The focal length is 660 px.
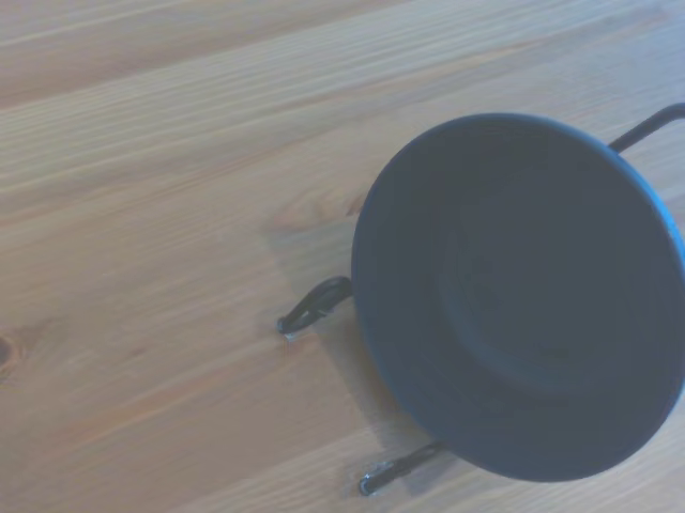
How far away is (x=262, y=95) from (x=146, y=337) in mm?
131

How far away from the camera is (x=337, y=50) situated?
340 millimetres

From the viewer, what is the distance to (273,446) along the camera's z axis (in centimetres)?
27.2

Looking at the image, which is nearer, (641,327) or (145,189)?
(641,327)

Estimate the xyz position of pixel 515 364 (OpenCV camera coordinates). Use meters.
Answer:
(0.072, 0.044, 0.274)

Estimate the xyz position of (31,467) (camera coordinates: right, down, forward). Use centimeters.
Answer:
(-12.0, 8.1, 25.8)

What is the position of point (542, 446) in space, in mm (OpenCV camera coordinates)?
(75, 69, 245)

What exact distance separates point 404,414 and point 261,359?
6.5 cm

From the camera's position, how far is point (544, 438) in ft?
0.81

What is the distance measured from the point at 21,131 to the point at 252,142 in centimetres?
10.5

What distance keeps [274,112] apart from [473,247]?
122 millimetres

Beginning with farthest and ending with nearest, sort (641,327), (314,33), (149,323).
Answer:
(314,33) > (149,323) > (641,327)

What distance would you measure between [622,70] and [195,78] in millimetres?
225

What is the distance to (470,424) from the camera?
0.861 ft

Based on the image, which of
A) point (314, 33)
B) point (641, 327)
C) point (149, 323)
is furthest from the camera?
point (314, 33)

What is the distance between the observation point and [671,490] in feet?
0.93

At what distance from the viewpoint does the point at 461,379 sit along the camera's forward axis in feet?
0.89

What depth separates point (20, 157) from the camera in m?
0.30

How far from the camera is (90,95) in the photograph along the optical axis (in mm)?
317

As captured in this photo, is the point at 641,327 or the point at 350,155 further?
the point at 350,155

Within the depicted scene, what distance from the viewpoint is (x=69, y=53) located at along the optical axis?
1.060ft
